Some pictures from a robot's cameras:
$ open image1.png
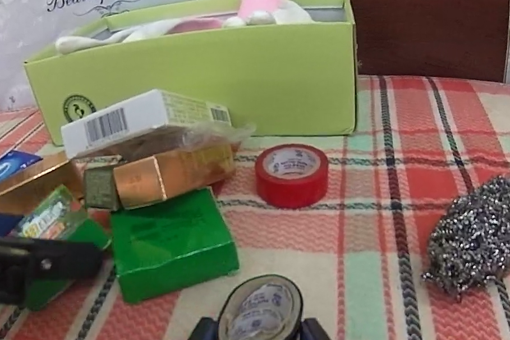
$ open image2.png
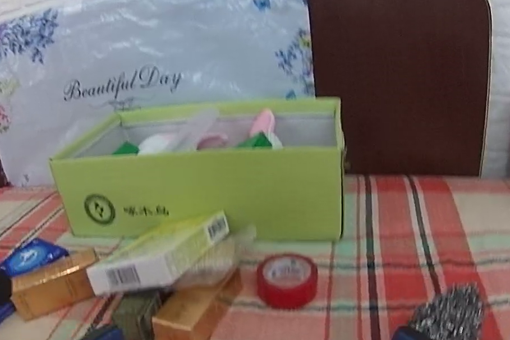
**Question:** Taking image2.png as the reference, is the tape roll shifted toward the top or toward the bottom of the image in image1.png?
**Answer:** toward the top

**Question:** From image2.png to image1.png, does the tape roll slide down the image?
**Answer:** no

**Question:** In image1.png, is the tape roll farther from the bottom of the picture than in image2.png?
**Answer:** yes

